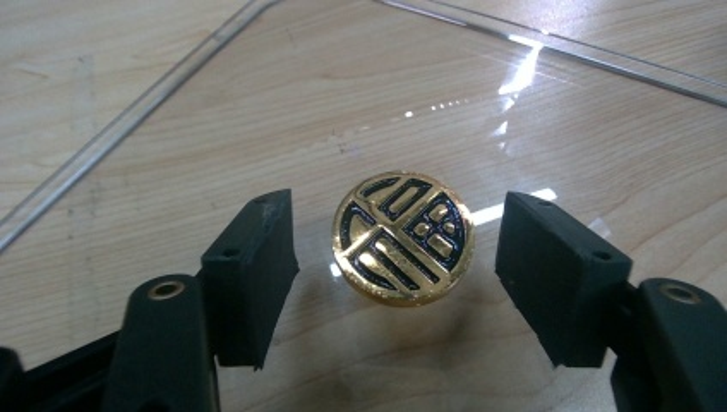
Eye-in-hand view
width across the knob at (400,237): 3.2 centimeters
the knob at (400,237) depth from viewpoint: 8.6 centimeters
